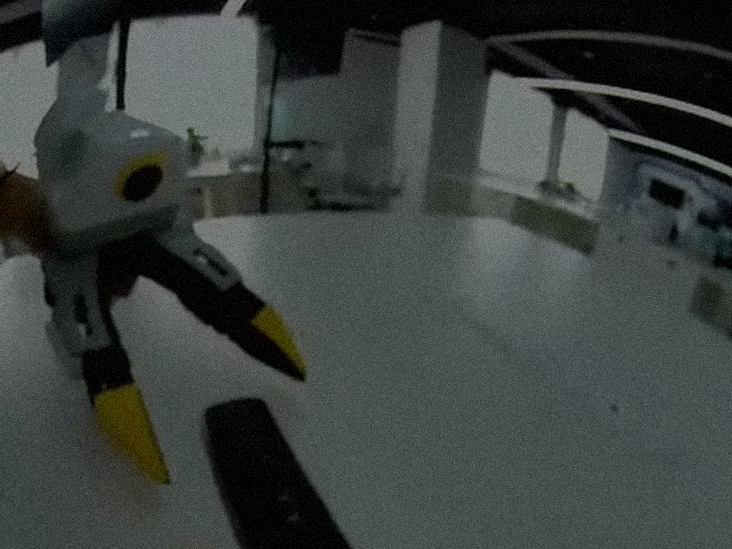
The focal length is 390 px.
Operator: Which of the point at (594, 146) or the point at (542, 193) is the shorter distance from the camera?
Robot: The point at (542, 193), it seems.
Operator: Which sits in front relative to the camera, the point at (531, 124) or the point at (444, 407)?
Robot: The point at (444, 407).
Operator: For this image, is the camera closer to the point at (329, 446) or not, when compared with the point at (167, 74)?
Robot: yes
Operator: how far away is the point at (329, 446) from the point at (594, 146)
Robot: roughly 5.58 meters
